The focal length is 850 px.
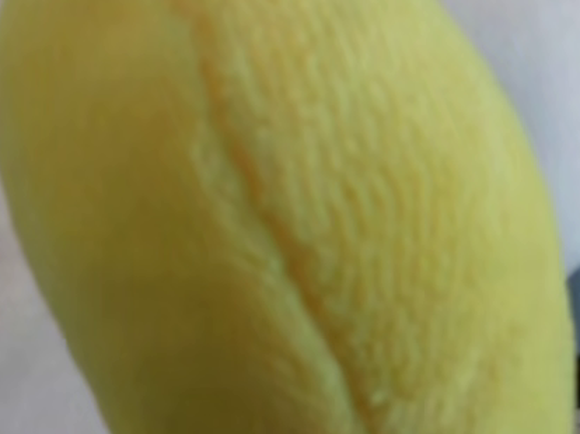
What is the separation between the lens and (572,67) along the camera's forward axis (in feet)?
1.593

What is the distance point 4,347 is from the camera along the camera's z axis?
257mm

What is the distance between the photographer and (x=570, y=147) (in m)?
0.495

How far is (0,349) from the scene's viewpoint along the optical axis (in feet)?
0.839

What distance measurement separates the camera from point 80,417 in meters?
0.278

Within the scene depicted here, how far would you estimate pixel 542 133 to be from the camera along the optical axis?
0.471m

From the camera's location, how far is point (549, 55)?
18.34 inches

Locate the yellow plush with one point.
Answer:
[292, 255]

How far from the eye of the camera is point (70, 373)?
0.897 feet
